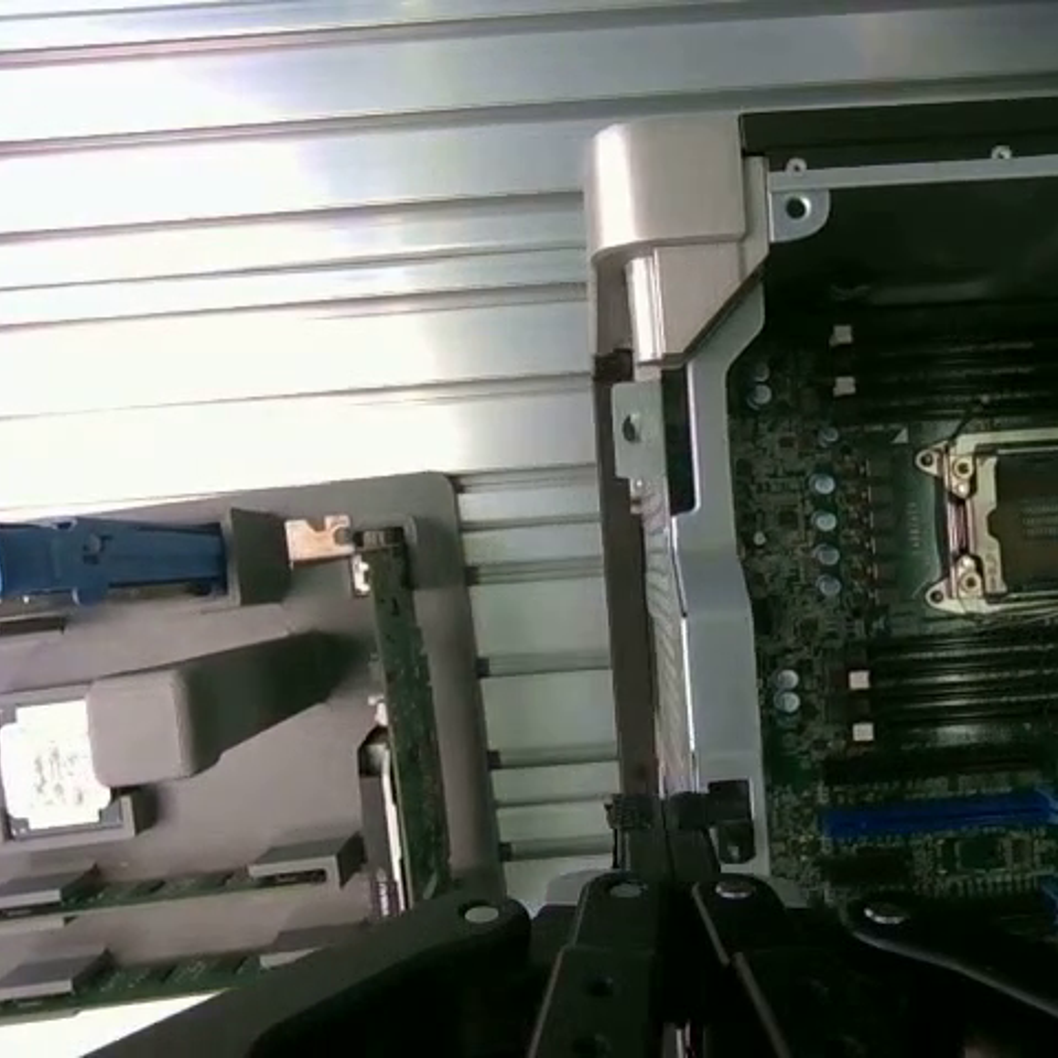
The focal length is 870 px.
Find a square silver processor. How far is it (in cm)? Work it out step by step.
Pixel: (1045, 505)
Opposite edges: (1035, 430), (1049, 610)
Size in pixels = √((1049 − 1035)² + (610 − 430)²) = 181 px
Real size ≈ 7.4 cm
Depth = focal length × real size / size in pixels = 870 × 7.4 / 181 = 35.6 cm
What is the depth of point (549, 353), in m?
0.374
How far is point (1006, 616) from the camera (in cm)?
35.4
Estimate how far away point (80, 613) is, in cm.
36.2
